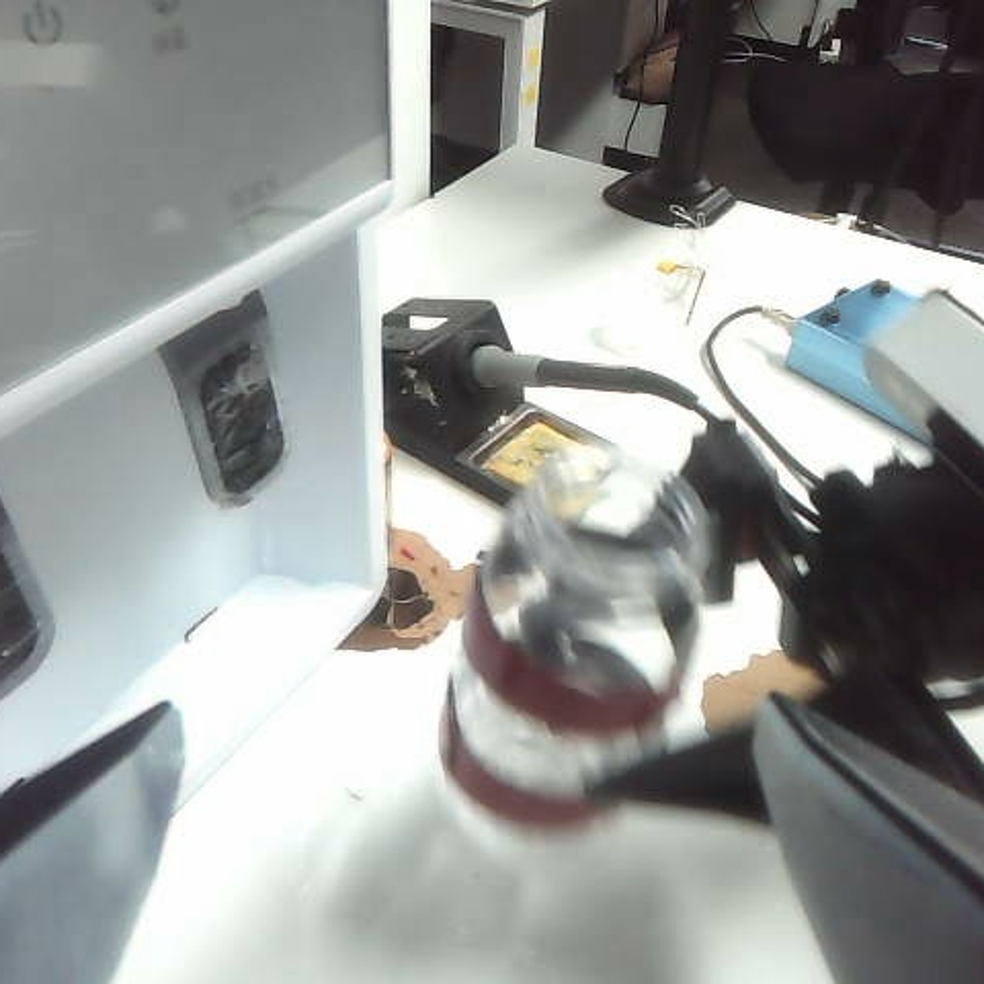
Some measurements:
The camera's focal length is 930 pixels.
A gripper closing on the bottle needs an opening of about 56 mm.
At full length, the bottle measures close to 104 mm.
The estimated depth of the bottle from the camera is 223 mm.
